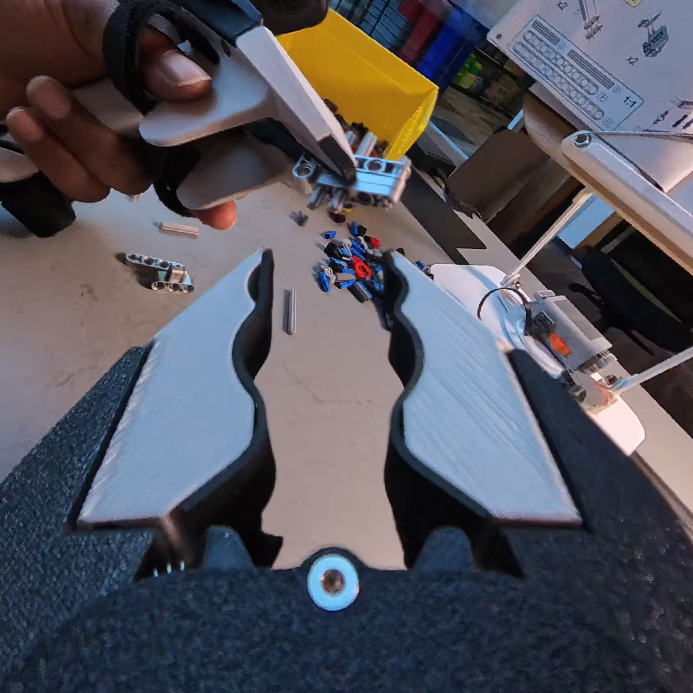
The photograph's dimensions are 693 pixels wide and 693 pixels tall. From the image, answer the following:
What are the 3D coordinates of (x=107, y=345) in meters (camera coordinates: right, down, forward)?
(-0.109, -0.002, 0.195)

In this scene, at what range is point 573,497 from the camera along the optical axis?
69 mm

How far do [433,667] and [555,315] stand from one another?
409mm

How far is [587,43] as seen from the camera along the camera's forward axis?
30.1cm

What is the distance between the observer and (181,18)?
0.493ft

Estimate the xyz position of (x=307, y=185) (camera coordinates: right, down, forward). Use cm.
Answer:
(-1.4, -5.8, 15.1)

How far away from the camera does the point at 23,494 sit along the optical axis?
66 millimetres

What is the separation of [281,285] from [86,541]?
0.781 feet

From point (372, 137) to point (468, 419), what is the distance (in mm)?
155

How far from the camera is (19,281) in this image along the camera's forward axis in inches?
7.46

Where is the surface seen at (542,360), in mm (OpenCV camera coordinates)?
(176, 9, 405)

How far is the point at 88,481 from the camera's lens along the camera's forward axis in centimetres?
6.8

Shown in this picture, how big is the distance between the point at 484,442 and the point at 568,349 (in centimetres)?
37.5

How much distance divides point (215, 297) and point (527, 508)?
8.1cm

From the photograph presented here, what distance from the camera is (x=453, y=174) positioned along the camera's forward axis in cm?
213.2

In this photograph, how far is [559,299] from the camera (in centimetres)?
42.8

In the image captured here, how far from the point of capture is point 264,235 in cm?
31.5
